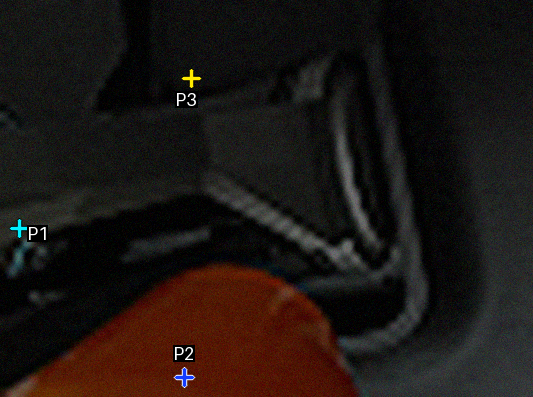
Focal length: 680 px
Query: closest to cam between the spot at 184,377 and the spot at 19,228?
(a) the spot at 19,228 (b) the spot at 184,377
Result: (b)
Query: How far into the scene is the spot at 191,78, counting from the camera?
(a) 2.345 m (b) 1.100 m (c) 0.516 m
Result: (c)
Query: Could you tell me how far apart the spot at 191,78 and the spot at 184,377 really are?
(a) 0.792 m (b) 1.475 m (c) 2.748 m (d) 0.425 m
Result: (d)
